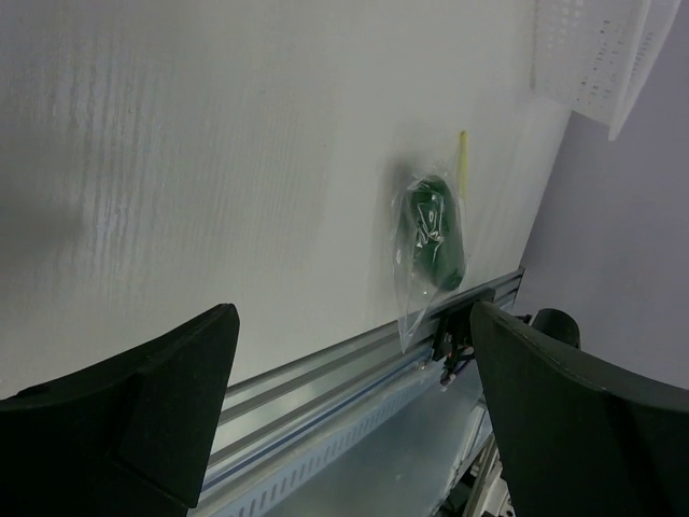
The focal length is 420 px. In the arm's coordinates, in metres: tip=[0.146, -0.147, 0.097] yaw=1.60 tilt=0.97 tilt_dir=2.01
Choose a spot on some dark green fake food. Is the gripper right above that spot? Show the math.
Dark green fake food: at (429, 221)
Spot straight below the gripper: (201, 242)
Error right in the picture ≈ 0.182 m
Error up in the picture ≈ -0.052 m, after correcting for the viewing angle (in raw pixels, the point is above the landing spot)
Picture right, in the arm's axes = (cos(yaw), sin(yaw)) = (cos(1.60), sin(1.60)) = (-0.029, 1.000)
Picture up, in the arm's axes = (-sin(yaw), cos(yaw)) = (-1.000, -0.029)
Move = error right × picture right + error up × picture up = 0.182 × (-0.029, 1.000) + (-0.052) × (-1.000, -0.029) = (0.047, 0.184) m
Target = tip + move = (0.146, -0.147) + (0.047, 0.184) = (0.193, 0.037) m
Length of the move = √(0.047² + 0.184²) = 0.190 m
Lined up (within 0.02 m)? 0.190 ≥ 0.02, so no
